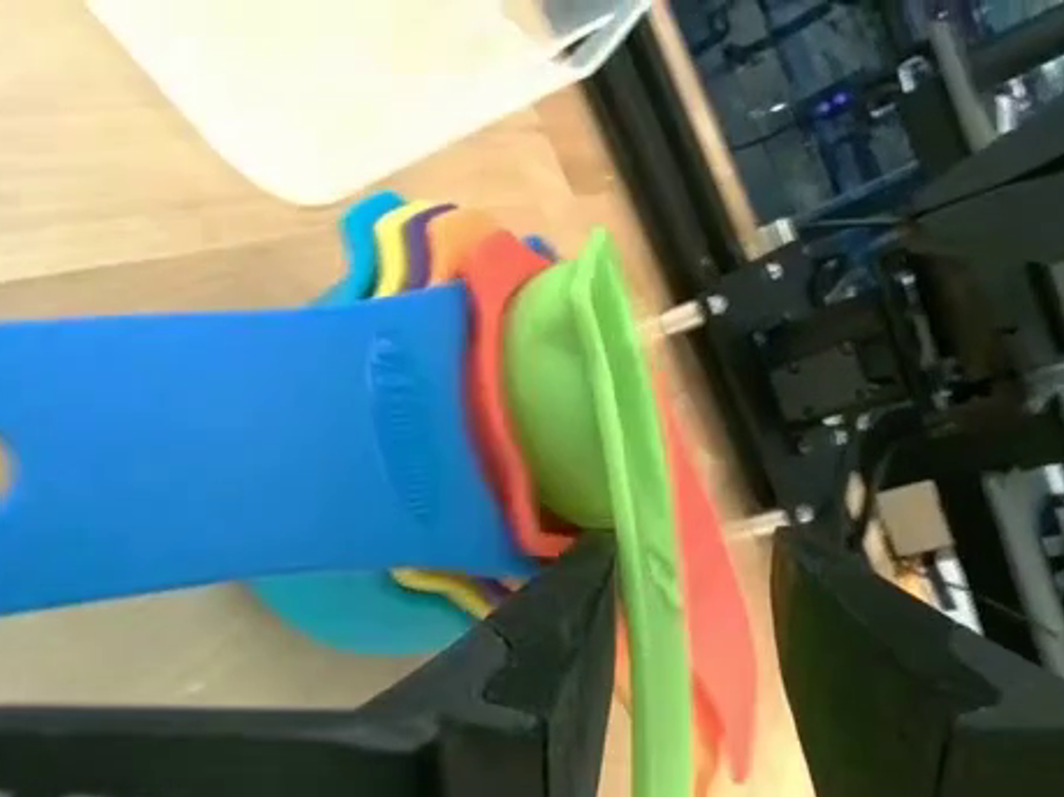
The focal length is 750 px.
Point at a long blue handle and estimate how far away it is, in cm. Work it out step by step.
Pixel: (239, 448)
Edges: (177, 315), (199, 583)
Size in the image = √((199 − 177)² + (583 − 315)²) = 269 px
Physical size ≈ 3.1 cm
Distance from the camera = focal length × physical size / size in the image = 750 × 3.1 / 269 = 8.6 cm
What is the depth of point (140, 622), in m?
0.129
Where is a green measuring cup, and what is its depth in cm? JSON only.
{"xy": [580, 395], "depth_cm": 11.7}
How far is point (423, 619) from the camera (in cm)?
13.2
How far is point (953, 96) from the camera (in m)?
0.768
